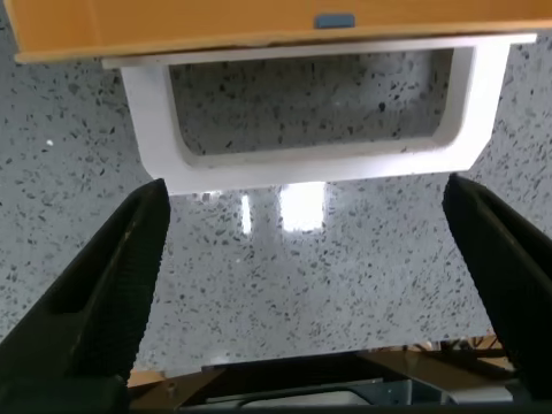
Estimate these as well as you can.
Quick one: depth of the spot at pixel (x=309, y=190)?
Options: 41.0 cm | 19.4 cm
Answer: 19.4 cm
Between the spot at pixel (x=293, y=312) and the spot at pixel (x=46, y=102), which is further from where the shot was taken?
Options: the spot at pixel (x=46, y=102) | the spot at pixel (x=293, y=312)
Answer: the spot at pixel (x=293, y=312)
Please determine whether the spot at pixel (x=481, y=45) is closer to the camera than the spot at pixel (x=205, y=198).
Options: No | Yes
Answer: Yes
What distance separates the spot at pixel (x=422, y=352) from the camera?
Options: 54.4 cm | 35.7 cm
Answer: 35.7 cm
